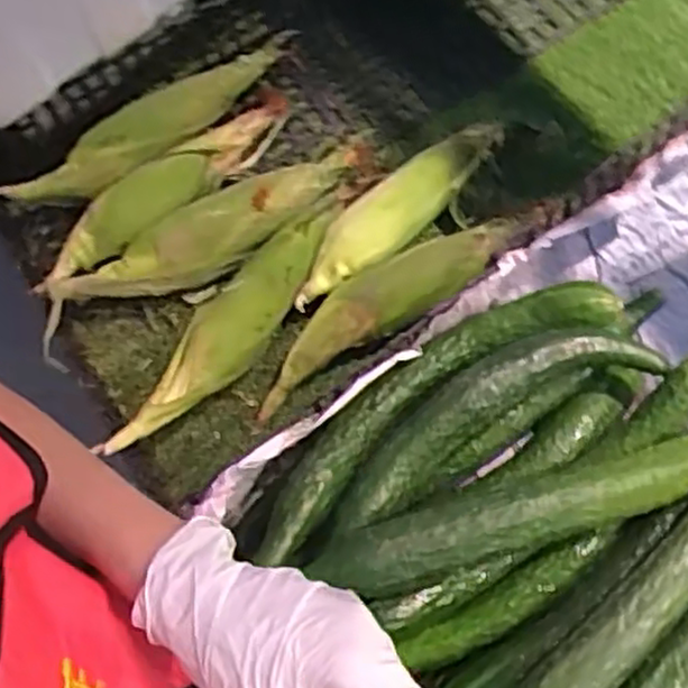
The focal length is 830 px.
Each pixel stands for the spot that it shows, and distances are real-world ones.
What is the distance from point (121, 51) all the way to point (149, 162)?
0.378ft

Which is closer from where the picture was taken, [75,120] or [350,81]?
[75,120]

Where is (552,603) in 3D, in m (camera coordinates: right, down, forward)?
(0.161, 0.200, 0.644)

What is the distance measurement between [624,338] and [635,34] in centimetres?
38.9

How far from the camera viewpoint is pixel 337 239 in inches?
31.03

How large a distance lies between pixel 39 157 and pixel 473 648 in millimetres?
603

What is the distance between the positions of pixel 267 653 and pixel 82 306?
55.4 centimetres

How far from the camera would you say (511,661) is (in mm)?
618

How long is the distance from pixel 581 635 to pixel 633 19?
0.650m

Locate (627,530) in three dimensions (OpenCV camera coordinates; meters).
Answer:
(0.222, 0.146, 0.655)

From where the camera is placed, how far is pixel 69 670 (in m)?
0.344

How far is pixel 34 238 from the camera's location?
2.747 ft

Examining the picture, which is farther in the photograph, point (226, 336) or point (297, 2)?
point (297, 2)

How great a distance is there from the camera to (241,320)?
0.764 m

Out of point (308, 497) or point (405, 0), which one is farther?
point (405, 0)

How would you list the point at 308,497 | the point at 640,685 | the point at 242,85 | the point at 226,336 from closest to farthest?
the point at 640,685 → the point at 308,497 → the point at 226,336 → the point at 242,85

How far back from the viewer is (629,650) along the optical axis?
57.4 centimetres

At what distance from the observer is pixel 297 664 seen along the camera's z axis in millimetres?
351

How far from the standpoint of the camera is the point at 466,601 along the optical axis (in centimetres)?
64.6

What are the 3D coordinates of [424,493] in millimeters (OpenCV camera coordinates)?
(67, 124, 691)

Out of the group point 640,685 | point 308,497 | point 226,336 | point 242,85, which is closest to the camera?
point 640,685

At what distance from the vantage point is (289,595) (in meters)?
0.374

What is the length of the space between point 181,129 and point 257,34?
0.148 metres
